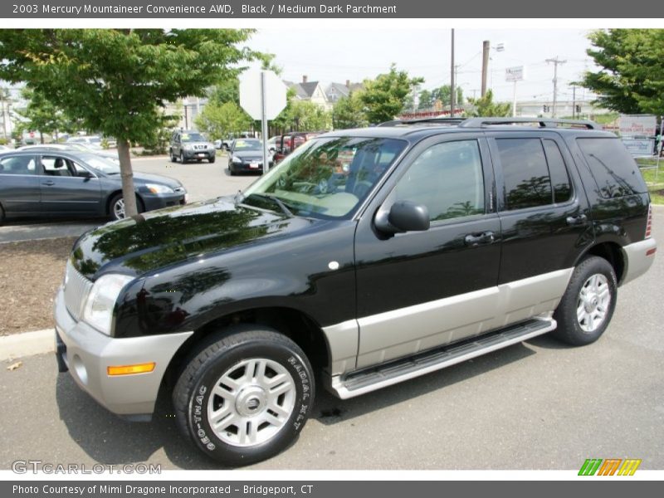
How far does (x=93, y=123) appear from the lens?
7.35 meters

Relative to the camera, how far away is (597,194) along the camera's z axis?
4578 millimetres

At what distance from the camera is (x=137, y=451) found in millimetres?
3209

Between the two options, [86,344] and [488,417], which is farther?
[488,417]

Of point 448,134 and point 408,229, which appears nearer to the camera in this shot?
point 408,229

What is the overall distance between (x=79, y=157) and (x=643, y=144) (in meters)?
17.2

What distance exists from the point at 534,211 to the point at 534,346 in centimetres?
136

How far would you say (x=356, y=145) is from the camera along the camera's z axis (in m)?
3.95

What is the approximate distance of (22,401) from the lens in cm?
377

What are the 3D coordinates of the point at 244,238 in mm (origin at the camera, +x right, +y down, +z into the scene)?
(-520, -62, 3168)

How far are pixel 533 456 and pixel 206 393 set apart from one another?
1948mm

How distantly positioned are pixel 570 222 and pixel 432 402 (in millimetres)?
1870

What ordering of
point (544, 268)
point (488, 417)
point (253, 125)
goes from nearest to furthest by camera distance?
point (488, 417) < point (544, 268) < point (253, 125)

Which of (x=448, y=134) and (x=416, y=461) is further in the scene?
(x=448, y=134)

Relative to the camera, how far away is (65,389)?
12.9 feet

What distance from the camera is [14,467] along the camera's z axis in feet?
10.0

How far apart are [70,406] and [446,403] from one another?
262 centimetres

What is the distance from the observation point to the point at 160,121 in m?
7.66

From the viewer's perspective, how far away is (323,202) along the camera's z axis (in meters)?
3.64

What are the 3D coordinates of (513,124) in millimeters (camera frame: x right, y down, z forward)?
(1590, -1088, 4676)

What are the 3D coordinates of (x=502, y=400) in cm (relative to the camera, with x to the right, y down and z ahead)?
(122, 108, 382)

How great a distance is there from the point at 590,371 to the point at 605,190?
5.17ft

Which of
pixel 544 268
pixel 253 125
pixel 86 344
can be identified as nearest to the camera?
pixel 86 344
